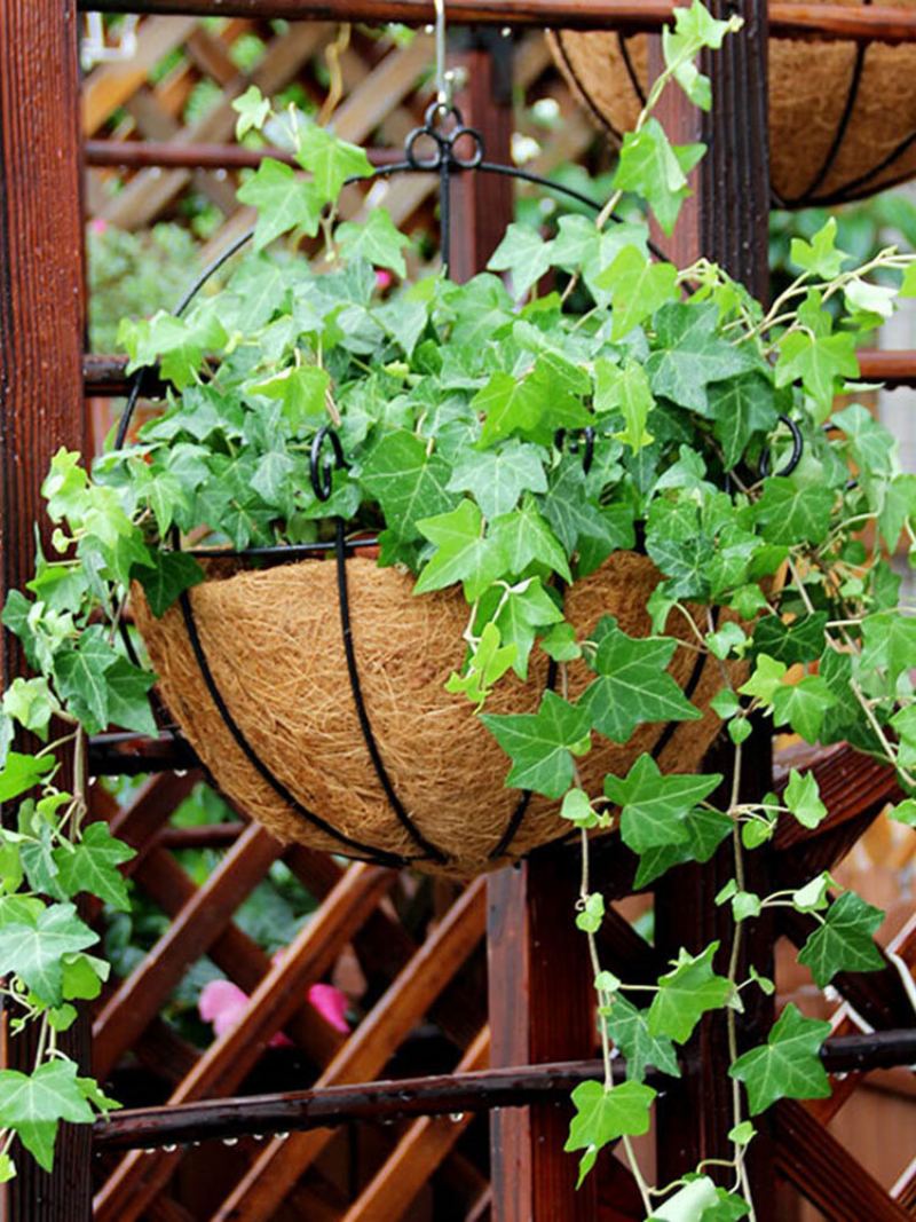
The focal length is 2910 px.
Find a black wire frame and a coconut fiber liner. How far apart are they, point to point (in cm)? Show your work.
Black wire frame: pixel (341, 544), depth ≈ 145.6 cm
Coconut fiber liner: pixel (402, 704), depth ≈ 145.8 cm
Gap across the image ≈ 8.6 cm
Depth gap = 145.8 - 145.6 = 0.2 cm
Distance = sqrt(gap across the image^2 + depth gap^2) = sqrt(8.6^2 + 0.2^2) = 8.6 cm
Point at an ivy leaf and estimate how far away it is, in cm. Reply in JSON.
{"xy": [633, 685], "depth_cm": 144.1}
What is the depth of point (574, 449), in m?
1.480
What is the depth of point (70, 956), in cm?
145.9
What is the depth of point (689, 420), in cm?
150.7
